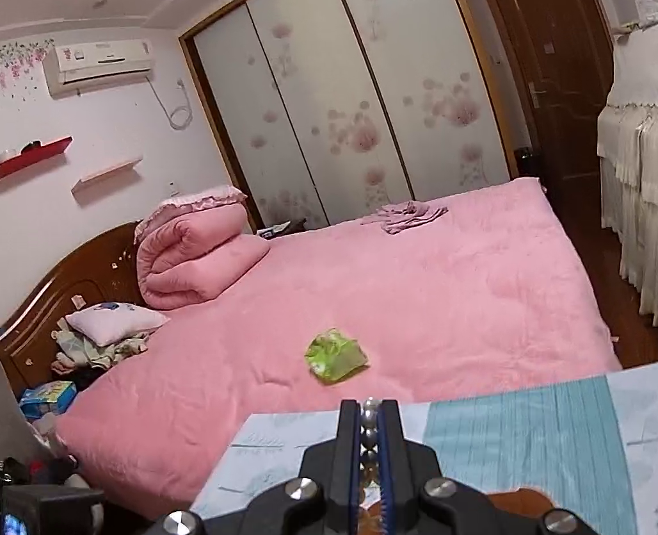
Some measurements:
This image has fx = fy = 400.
> Can you estimate how far the spot at pixel (609, 147) is from the spot at pixel (140, 73)?
A. 5.27 m B. 1.69 m C. 2.99 m D. 0.96 m
C. 2.99 m
> Determine whether the spot at pixel (399, 220) is positioned farther from the camera than the spot at pixel (218, 213).
A. No B. Yes
A. No
> Quick check: how far is the spot at pixel (399, 220) from the spot at pixel (468, 527)?
A. 0.81 m B. 0.37 m C. 1.78 m D. 0.17 m
C. 1.78 m
> What distance separates the spot at pixel (522, 432) from the spot at pixel (218, 213)?
A. 1.18 m B. 1.96 m
B. 1.96 m
> Would the spot at pixel (468, 527) be more than 0.1 m from the camera in this shot?
A. No B. Yes
A. No
